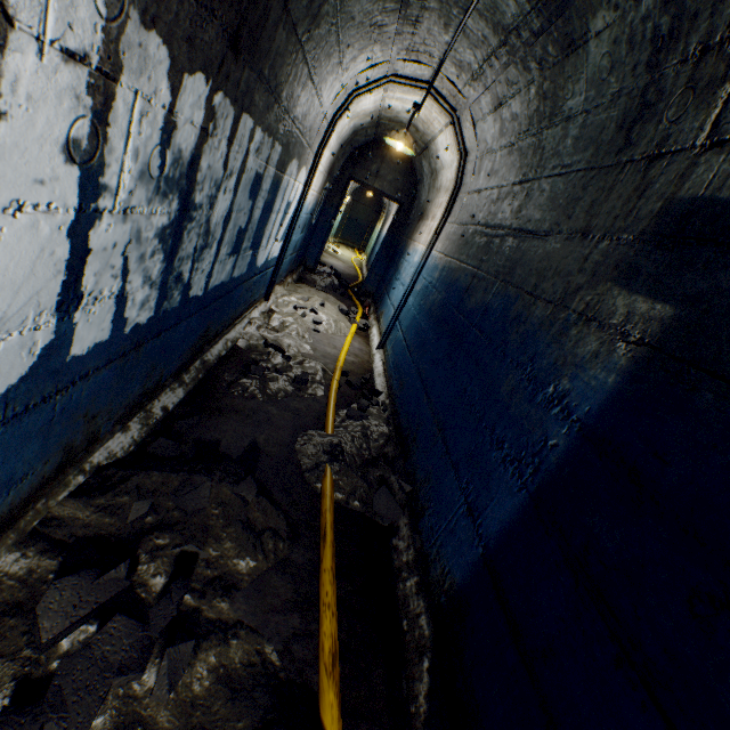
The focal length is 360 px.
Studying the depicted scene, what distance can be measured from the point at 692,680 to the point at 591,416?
0.70 metres

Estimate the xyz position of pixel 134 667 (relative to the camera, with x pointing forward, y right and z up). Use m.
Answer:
(1.12, -0.71, -0.93)

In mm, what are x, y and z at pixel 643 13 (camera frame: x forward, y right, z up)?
(1545, 1180, 1489)

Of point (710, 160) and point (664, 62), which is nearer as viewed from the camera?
point (710, 160)

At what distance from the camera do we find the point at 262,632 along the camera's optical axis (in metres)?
1.46

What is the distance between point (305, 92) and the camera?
8.73 ft

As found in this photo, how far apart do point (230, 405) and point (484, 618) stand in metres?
2.04

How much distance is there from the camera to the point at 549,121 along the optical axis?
2.37m

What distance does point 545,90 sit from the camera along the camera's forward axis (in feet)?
7.77

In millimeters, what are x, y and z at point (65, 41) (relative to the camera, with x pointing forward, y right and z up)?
(768, -630, 680)

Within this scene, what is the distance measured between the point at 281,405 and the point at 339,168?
5.90m

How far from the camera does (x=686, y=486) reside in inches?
36.0

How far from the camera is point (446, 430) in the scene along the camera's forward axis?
2.26 m

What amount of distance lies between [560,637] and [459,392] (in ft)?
4.52

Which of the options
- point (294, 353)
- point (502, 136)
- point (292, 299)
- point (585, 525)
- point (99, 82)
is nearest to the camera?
point (99, 82)

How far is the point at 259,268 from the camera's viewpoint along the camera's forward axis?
3.69 m

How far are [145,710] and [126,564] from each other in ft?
1.43

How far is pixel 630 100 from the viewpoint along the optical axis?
5.45 feet

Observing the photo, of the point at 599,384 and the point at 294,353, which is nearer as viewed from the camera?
the point at 599,384

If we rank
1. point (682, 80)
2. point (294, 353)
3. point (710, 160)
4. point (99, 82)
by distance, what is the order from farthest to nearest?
point (294, 353), point (682, 80), point (710, 160), point (99, 82)

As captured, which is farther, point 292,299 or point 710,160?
point 292,299

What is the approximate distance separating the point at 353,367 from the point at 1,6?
384 cm

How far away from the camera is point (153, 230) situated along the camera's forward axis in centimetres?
142
